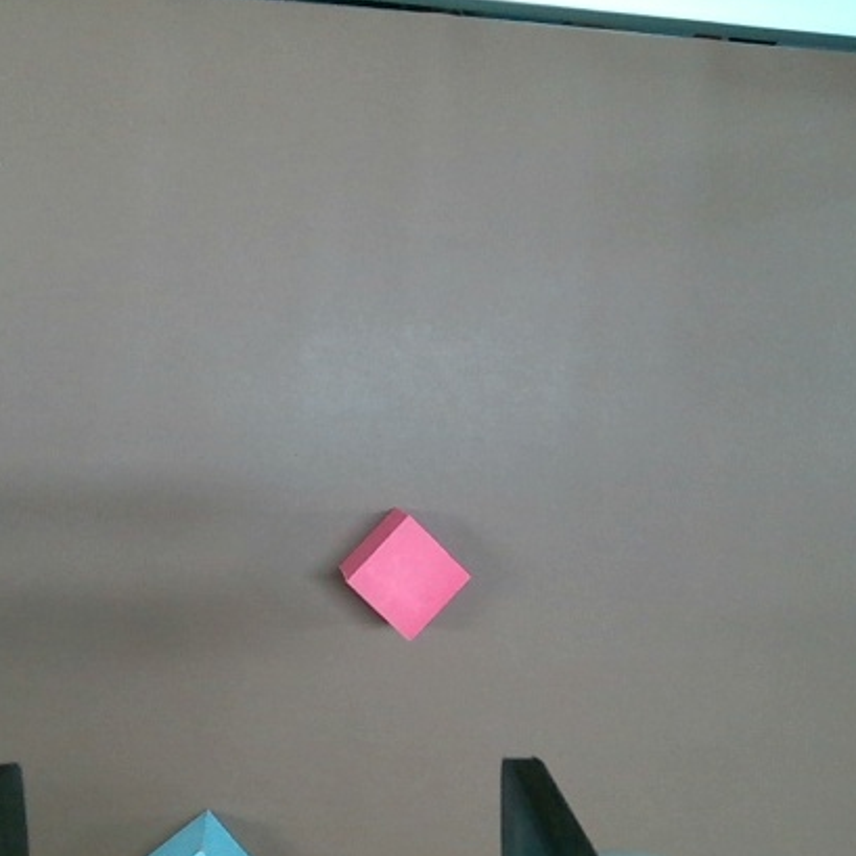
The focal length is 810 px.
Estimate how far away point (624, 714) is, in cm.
60.1
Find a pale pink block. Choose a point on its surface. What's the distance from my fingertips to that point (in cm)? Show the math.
Where the fingertips would meet: pixel (265, 771), depth: about 16.4 cm
Pale pink block: pixel (400, 568), depth: about 52.8 cm
Forward = object depth - fingertip depth = 52.8 - 16.4 = 36.4 cm
Right of the fingertips: about 6.4 cm
Down from the fingertips: about 0.0 cm
Distance = sqrt(forward^2 + right^2 + down^2) = sqrt(36.4^2 + 6.4^2 + 0.0^2) = 37.0 cm
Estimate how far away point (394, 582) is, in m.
0.53
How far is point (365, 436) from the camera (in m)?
0.58
